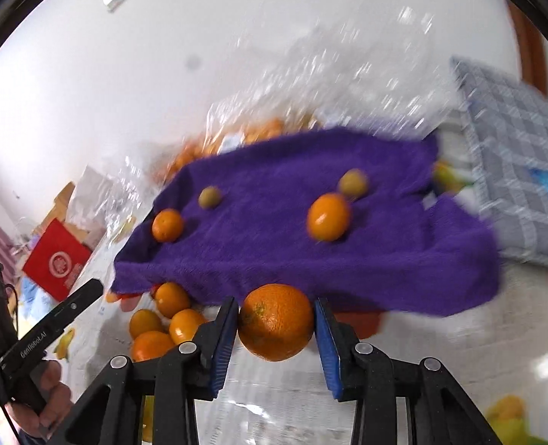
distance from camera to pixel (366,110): 9.8 inches
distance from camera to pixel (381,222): 6.9 inches
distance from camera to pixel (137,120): 20.2 inches
